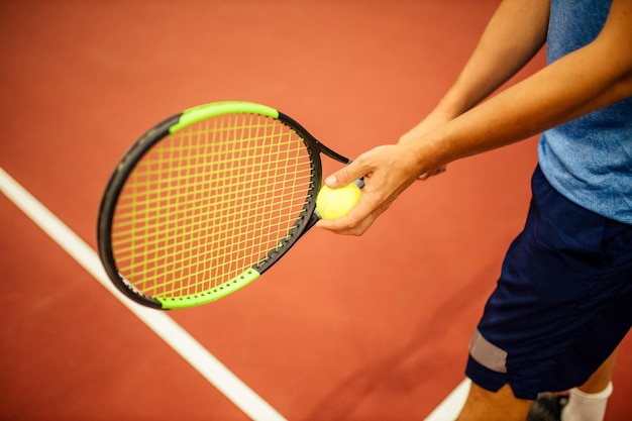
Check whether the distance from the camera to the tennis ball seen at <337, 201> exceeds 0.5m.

yep

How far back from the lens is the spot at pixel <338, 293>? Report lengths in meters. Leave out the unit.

1.242

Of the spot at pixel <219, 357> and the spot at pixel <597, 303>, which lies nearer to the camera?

spot at pixel <597, 303>

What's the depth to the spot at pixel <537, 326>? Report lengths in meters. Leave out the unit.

0.814

